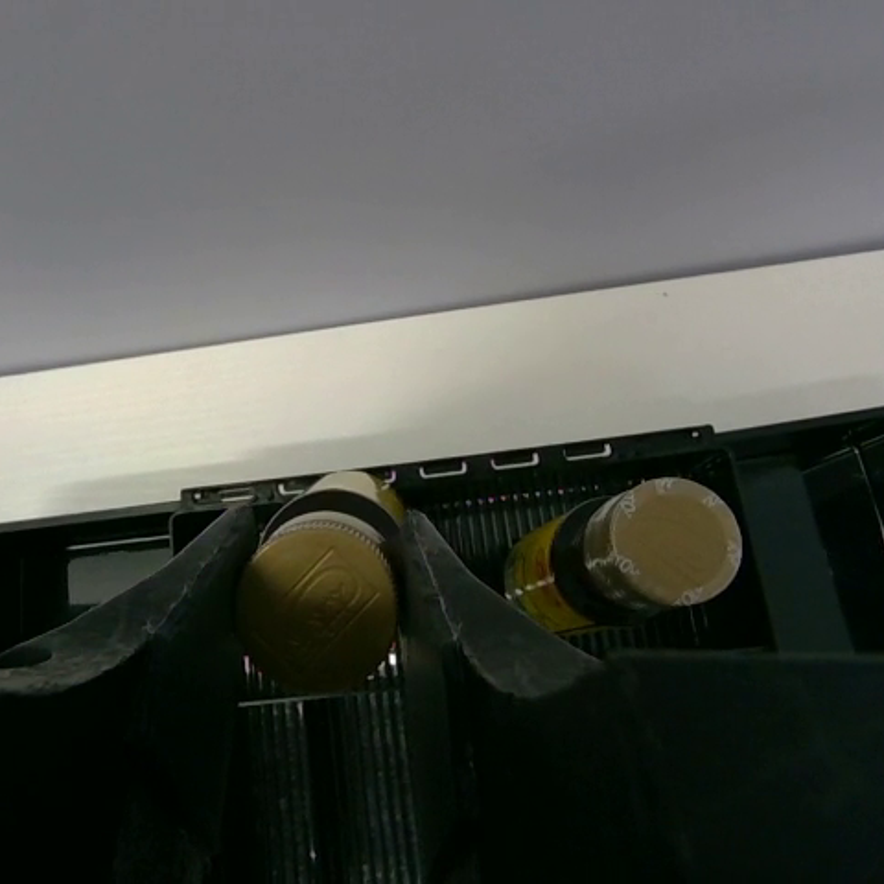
**How wide is the tan cap from the gripper's point of view in cm?**
2.5 cm

**The tan cap or the black ribbed tray: which one is farther away from the camera?
A. the tan cap
B. the black ribbed tray**
B

